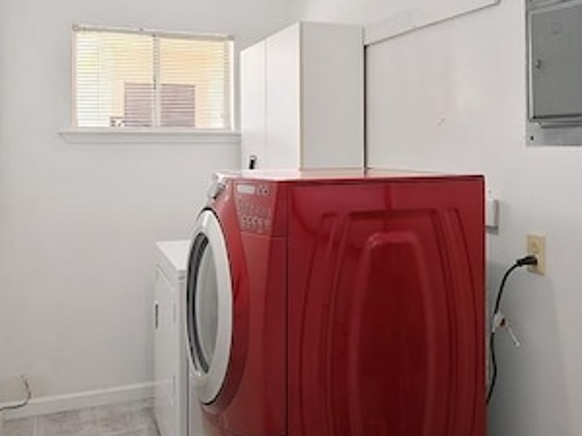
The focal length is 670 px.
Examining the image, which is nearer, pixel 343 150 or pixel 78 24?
pixel 343 150

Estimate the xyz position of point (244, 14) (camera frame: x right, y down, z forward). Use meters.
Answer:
(-0.29, -1.27, 4.42)

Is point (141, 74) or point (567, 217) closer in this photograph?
point (567, 217)

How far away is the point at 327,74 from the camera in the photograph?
3263mm

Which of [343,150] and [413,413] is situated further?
[343,150]

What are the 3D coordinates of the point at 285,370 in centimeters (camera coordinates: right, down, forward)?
(-1, 40, 171)

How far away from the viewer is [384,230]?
6.03 ft

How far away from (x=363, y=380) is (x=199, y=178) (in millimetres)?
2718

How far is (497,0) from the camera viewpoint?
2.33 metres

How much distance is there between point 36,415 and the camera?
3868 millimetres

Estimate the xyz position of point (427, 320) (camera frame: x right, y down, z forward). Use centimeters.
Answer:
(39, 29, 189)

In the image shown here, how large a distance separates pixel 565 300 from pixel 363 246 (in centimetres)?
68

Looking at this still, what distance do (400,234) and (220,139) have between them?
268 cm

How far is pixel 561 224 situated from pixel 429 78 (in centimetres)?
96

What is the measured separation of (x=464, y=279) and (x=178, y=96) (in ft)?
9.31

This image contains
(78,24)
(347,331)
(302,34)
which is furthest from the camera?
(78,24)

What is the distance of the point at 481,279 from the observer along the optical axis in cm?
199

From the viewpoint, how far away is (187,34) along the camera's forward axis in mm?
4301

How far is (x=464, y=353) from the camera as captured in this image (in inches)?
76.7

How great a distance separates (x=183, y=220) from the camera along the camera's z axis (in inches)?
168

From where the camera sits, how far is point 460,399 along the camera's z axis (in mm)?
1938

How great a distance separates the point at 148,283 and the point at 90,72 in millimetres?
1300

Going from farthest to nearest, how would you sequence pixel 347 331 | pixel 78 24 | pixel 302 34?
pixel 78 24 → pixel 302 34 → pixel 347 331
